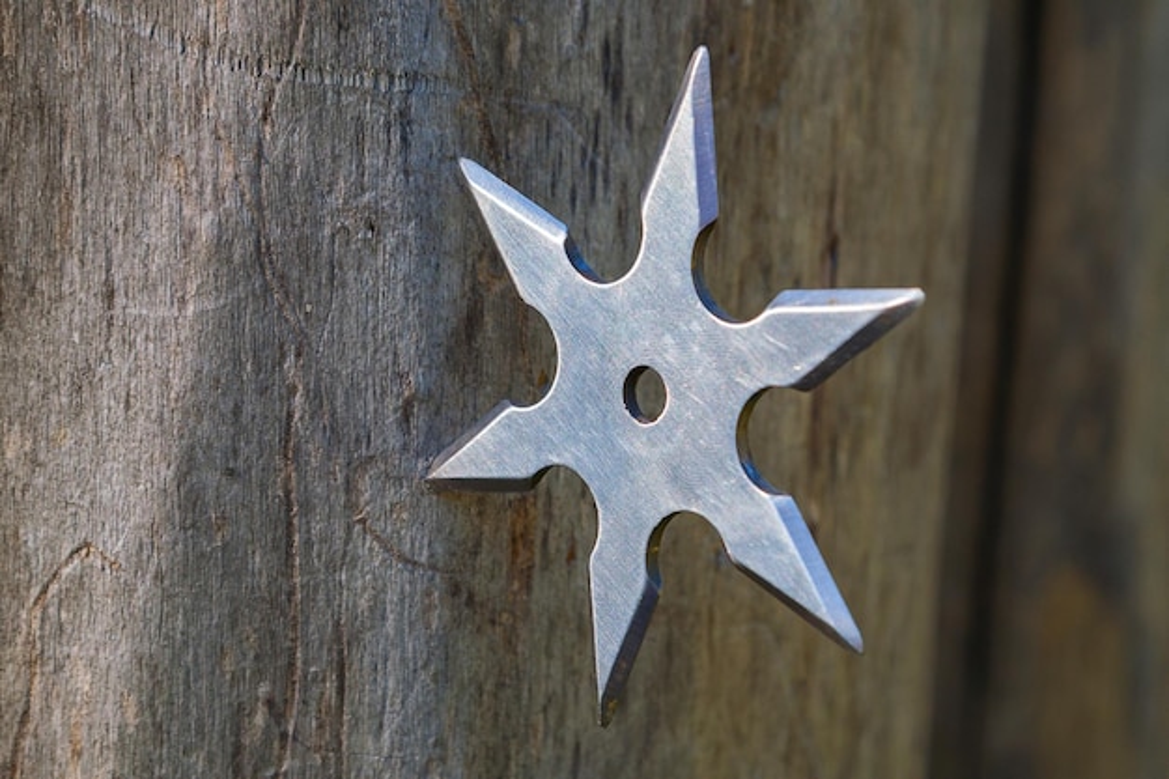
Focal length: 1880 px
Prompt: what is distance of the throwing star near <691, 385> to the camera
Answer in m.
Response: 0.273 m.

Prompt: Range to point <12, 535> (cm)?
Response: Point <12, 535> sits about 31.3 cm away.

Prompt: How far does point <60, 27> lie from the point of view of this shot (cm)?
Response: 29.8 cm from the camera.

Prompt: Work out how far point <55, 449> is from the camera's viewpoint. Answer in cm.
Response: Point <55, 449> sits about 30.8 cm away.

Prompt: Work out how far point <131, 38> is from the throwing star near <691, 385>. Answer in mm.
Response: Looks like 105 mm.

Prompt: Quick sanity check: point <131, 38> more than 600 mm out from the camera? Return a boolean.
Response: false

